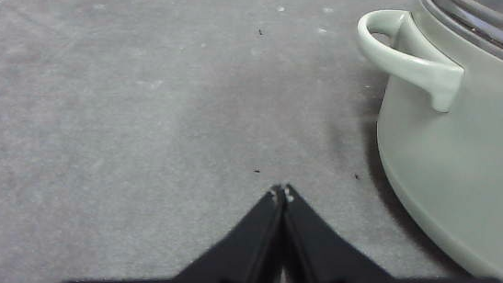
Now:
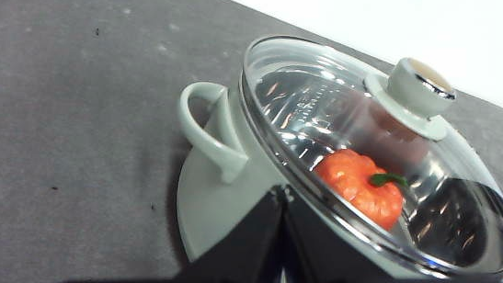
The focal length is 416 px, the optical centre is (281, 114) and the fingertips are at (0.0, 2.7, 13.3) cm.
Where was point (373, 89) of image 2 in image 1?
out of view
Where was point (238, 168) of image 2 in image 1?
[453, 86]
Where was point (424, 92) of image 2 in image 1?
out of view
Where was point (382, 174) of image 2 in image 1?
out of view
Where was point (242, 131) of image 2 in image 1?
[445, 42]
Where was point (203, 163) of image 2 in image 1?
[402, 99]
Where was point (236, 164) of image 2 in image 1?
[450, 81]
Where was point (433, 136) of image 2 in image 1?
out of view
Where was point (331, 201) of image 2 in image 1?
out of view
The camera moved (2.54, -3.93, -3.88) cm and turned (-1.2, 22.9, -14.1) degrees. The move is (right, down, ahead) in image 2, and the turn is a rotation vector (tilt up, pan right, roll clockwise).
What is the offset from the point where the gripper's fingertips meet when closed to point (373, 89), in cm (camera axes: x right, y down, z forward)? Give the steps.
Match in image 1: out of view, so can't triangulate
Depth ≈ 29.5 cm
Right of the camera = (x - centre x) × depth / focal length = (373 - 281) × 29.5 / 416 = 6.5 cm
Down from the camera = (y - centre y) × depth / focal length = (89 - 114) × 29.5 / 416 = -1.8 cm
From the fingertips = (right, down, depth) - fingertips = (6.5, -1.8, 29.5) - (0.0, 2.7, 13.3) = (6.5, -4.5, 16.2) cm
Would closing now pinch that exact spot? no
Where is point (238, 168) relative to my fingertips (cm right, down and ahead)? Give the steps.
Match in image 1: (453, 86)
Lens distortion: small
Without the rotation = (453, 86) rotated by (1.2, -22.9, 14.1) degrees = (282, 100)
Disparity in y = 100 - 168 = -68 px
Pixels from centre = 100 - 114 = -14 px
Depth = (focal length × move down - pixels from centre × move ahead) / disparity = (416 × (-3.93) - (-14) × (-3.88)) / (-68) = (-1634.88 - 54.32) / (-68) = -1689.2 / (-68) = 24.8 cm
Right of the camera = (x - centre x) × depth / focal length = (238 - 281) × 24.8 / 416 = -2.6 cm
Down from the camera = (y - centre y) × depth / focal length = (168 - 114) × 24.8 / 416 = 3.2 cm
From the fingertips = (right, down, depth) - fingertips = (-2.6, 3.2, 24.8) - (0.0, 2.7, 13.3) = (-2.6, 0.5, 11.5) cm
Would closing now pinch that exact spot? no
